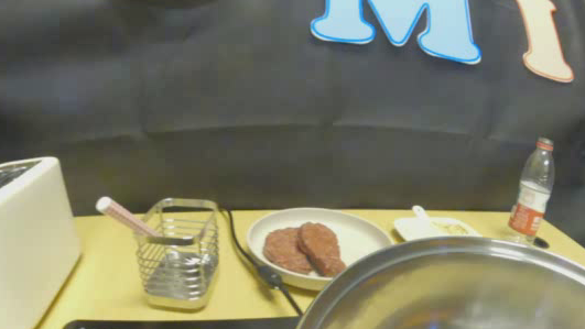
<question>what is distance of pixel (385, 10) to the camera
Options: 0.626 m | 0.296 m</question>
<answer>0.626 m</answer>
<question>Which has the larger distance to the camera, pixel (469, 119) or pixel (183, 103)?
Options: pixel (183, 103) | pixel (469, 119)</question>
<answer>pixel (469, 119)</answer>
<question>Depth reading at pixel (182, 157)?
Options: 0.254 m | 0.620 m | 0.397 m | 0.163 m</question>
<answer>0.620 m</answer>
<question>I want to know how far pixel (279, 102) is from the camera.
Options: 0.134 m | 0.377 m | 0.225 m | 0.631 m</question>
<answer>0.631 m</answer>
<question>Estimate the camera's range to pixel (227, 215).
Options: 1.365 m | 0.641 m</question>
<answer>0.641 m</answer>
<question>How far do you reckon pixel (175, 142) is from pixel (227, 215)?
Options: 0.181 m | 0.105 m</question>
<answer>0.181 m</answer>
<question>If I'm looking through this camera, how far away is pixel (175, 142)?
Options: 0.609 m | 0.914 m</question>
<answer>0.609 m</answer>
